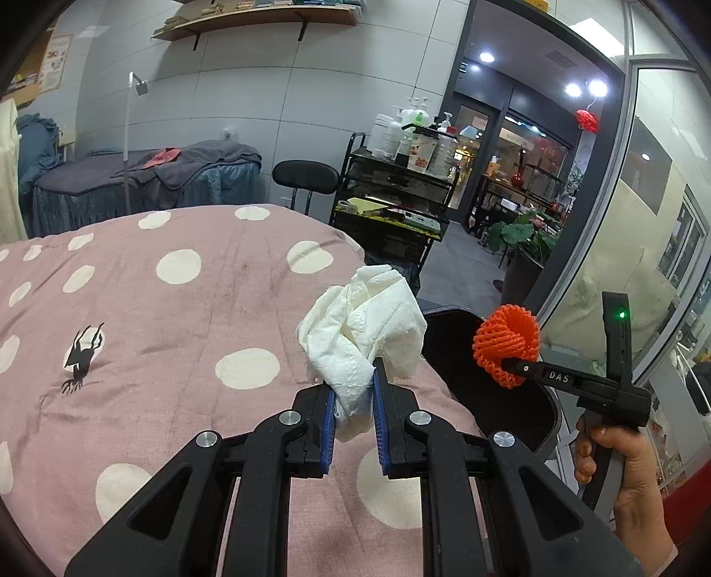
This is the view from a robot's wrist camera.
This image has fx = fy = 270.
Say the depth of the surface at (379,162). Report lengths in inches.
30.0 inches.
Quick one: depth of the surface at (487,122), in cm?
330.6 centimeters.
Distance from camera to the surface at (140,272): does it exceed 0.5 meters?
No.
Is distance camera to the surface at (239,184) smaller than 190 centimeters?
Yes.
